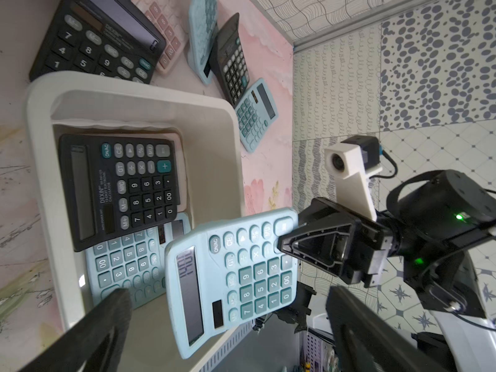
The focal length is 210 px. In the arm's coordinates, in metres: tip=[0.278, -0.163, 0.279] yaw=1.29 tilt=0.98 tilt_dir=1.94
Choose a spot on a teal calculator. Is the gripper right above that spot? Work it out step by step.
Teal calculator: at (207, 21)
Going straight down, the gripper lands at: (83, 237)
Offset right in the image ≈ 0.166 m
Offset up in the image ≈ 0.324 m
Image right, in the arm's axes = (cos(yaw), sin(yaw)) = (cos(1.29), sin(1.29)) = (0.277, 0.961)
Image up, in the arm's axes = (-sin(yaw), cos(yaw)) = (-0.961, 0.277)
Move = offset right × image right + offset up × image up = 0.166 × (0.277, 0.961) + 0.324 × (-0.961, 0.277) = (-0.265, 0.249) m
Target = tip + move = (0.278, -0.163) + (-0.265, 0.249) = (0.013, 0.086) m
Length of the move = √((-0.265)² + 0.249²) = 0.364 m
Lined up (within 0.02 m)? 0.364 ≥ 0.02, so no
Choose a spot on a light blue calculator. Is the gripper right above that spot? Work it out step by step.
Light blue calculator: at (230, 276)
Going straight down, the gripper lands at: (83, 237)
Offset right in the image ≈ 0.089 m
Offset up in the image ≈ -0.033 m
Image right, in the arm's axes = (cos(yaw), sin(yaw)) = (cos(1.29), sin(1.29)) = (0.277, 0.961)
Image up, in the arm's axes = (-sin(yaw), cos(yaw)) = (-0.961, 0.277)
Move = offset right × image right + offset up × image up = 0.089 × (0.277, 0.961) + (-0.033) × (-0.961, 0.277) = (0.056, 0.076) m
Target = tip + move = (0.278, -0.163) + (0.056, 0.076) = (0.334, -0.087) m
Length of the move = √(0.056² + 0.076²) = 0.094 m
Lined up (within 0.02 m)? 0.094 ≥ 0.02, so no
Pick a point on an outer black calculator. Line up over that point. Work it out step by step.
Outer black calculator: at (228, 61)
Going straight down, the gripper lands at: (83, 237)
Offset right in the image ≈ 0.247 m
Offset up in the image ≈ 0.304 m
Image right, in the arm's axes = (cos(yaw), sin(yaw)) = (cos(1.29), sin(1.29)) = (0.277, 0.961)
Image up, in the arm's axes = (-sin(yaw), cos(yaw)) = (-0.961, 0.277)
Move = offset right × image right + offset up × image up = 0.247 × (0.277, 0.961) + 0.304 × (-0.961, 0.277) = (-0.224, 0.322) m
Target = tip + move = (0.278, -0.163) + (-0.224, 0.322) = (0.054, 0.159) m
Length of the move = √((-0.224)² + 0.322²) = 0.392 m
Lined up before moving (within 0.02 m)? 0.392 ≥ 0.02, so no
